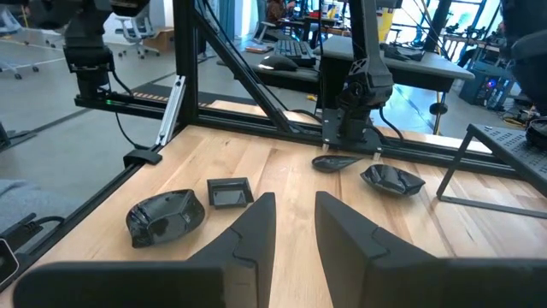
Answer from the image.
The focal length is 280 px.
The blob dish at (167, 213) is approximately 88 mm in width.
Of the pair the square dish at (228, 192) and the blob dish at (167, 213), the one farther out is the square dish.
